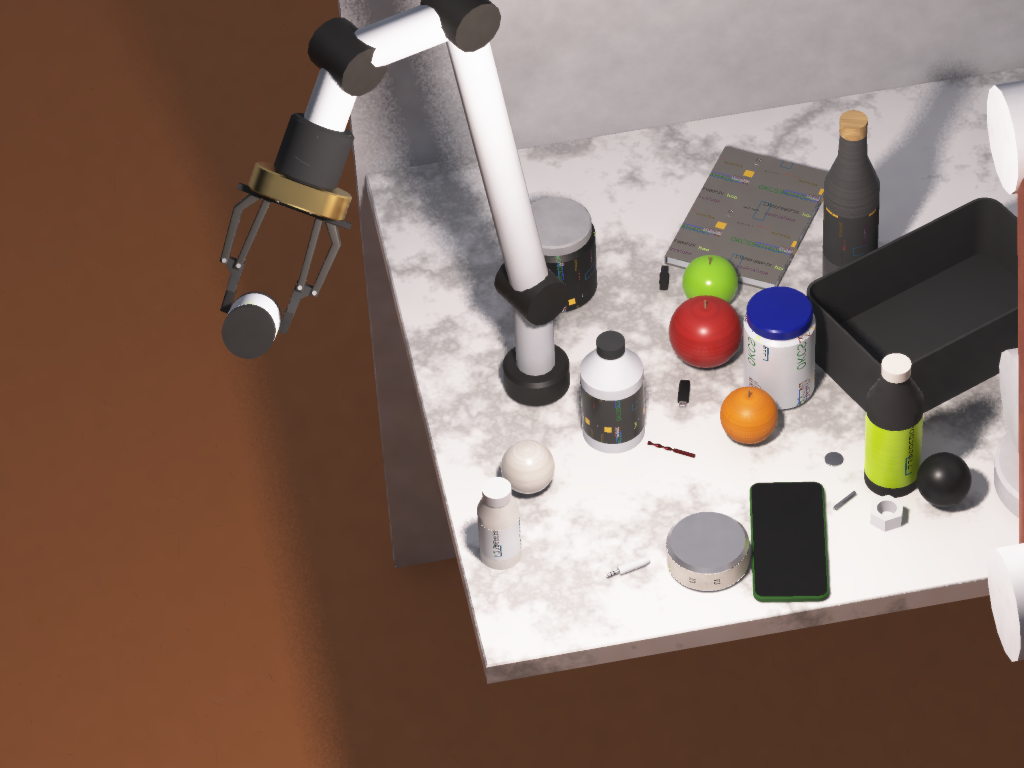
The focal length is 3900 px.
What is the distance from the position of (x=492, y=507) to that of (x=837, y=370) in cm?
44.3

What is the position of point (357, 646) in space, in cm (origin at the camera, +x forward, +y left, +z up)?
(484.4, 19.2, -32.6)

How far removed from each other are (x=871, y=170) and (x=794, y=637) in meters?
0.848

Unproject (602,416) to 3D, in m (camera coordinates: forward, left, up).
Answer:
(4.086, -0.095, -0.034)

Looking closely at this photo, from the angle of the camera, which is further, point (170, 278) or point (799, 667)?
point (170, 278)

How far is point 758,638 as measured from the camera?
15.831 feet

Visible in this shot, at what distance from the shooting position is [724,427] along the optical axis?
13.476 ft

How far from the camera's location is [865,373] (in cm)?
411.1

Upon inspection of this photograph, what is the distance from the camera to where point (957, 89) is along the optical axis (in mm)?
4498

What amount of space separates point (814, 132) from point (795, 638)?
0.704m

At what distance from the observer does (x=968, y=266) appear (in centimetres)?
429.2

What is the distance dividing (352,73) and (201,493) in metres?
1.362

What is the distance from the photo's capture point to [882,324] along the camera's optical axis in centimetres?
423.6

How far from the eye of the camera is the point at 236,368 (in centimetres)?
518.8

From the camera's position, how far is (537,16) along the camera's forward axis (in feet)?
14.191

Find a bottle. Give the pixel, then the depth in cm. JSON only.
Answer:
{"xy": [612, 396], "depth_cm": 406.2}

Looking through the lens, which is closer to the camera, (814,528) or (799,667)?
(814,528)

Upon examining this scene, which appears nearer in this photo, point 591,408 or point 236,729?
point 591,408
